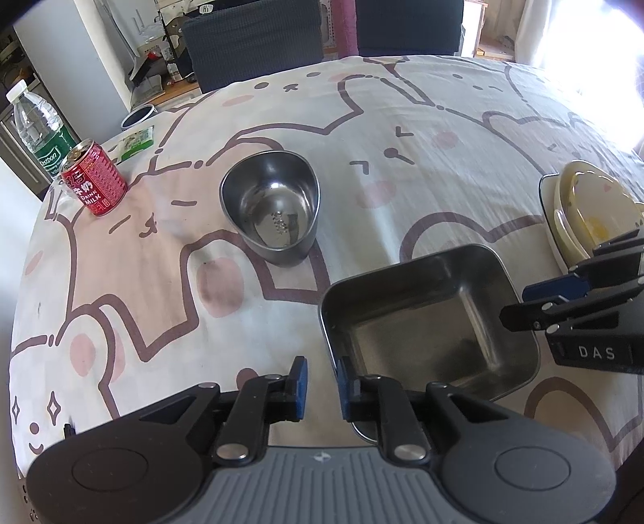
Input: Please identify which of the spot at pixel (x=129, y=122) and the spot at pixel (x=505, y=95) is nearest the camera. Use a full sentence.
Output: Between the spot at pixel (x=129, y=122) and the spot at pixel (x=505, y=95), the one that comes first in depth is the spot at pixel (x=505, y=95).
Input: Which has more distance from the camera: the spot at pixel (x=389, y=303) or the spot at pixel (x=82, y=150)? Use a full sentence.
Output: Of the spot at pixel (x=82, y=150) and the spot at pixel (x=389, y=303), the more distant from the viewpoint is the spot at pixel (x=82, y=150).
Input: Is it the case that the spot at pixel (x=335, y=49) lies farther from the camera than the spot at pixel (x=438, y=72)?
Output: yes
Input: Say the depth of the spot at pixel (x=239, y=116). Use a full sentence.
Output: The estimated depth of the spot at pixel (x=239, y=116) from the camera is 36.6 cm.
